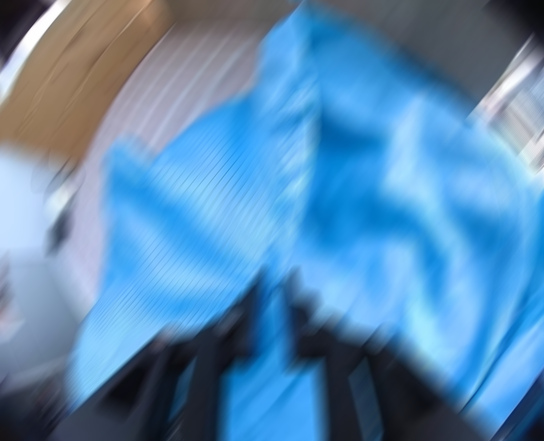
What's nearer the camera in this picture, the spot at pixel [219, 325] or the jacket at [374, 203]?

The spot at pixel [219, 325]

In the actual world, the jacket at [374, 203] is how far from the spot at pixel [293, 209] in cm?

Roughly 7.9 centimeters

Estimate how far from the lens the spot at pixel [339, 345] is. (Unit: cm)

Roughly 6.0 centimeters

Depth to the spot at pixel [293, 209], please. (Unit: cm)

Roughly 12.3 centimeters

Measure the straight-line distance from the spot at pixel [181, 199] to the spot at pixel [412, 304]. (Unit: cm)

Roughly 21.3 centimeters

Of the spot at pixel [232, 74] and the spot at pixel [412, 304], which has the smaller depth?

The spot at pixel [412, 304]

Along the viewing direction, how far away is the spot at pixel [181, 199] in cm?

Roughly 15.1 centimeters

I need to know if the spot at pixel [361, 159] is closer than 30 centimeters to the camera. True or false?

True

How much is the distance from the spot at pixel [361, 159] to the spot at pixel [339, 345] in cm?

Roughly 14.8 centimeters

